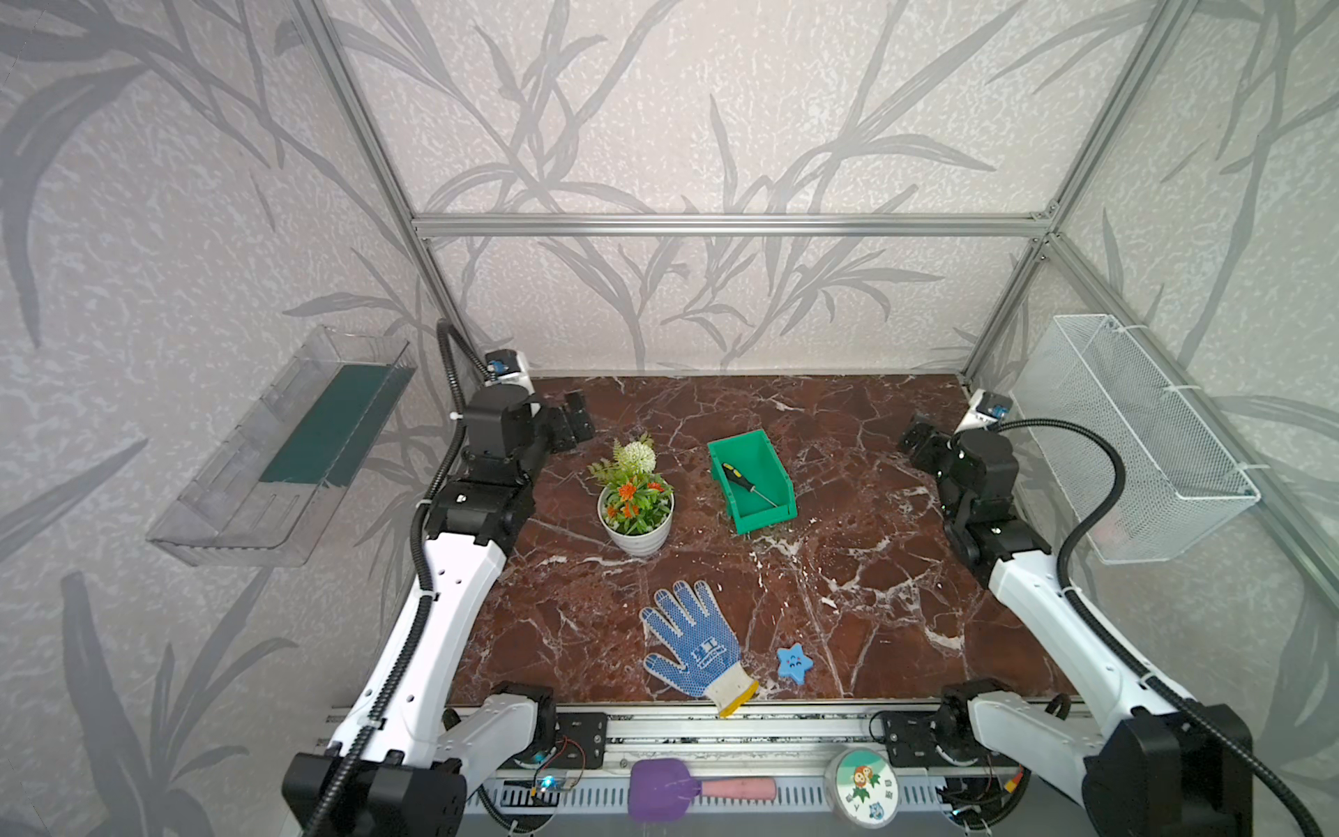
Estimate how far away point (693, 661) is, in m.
0.824
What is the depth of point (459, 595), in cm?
44.8
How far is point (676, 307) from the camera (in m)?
1.141
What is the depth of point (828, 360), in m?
1.266
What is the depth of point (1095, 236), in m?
0.894
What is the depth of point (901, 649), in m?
0.839
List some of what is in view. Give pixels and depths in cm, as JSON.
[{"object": "green plastic bin", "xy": [750, 476], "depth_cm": 105.3}, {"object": "black handled screwdriver", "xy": [735, 474], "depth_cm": 102.9}, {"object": "potted flower plant white pot", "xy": [634, 505], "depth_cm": 82.4}, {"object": "blue star toy", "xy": [794, 662], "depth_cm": 81.1}, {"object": "blue dotted work glove", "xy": [710, 666], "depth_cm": 81.9}]
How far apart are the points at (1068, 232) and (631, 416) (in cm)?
93.1
